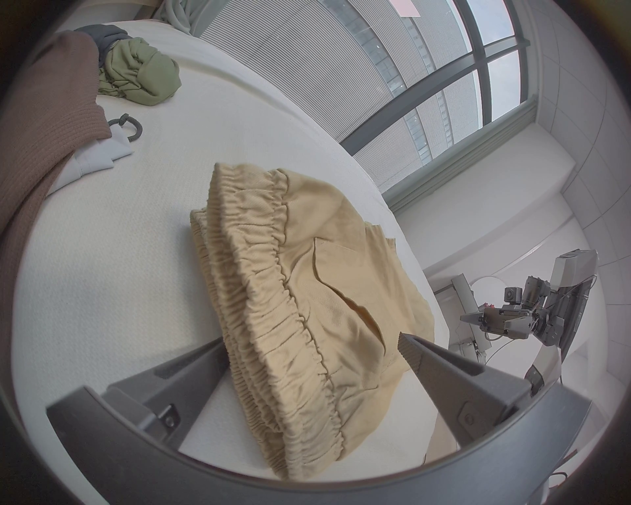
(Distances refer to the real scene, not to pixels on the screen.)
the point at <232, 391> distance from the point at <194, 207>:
4 inches
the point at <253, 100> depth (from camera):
11 inches
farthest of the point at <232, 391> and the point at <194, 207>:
the point at <194, 207>
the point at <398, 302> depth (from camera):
11 inches
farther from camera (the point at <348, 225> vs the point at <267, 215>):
the point at <348, 225>
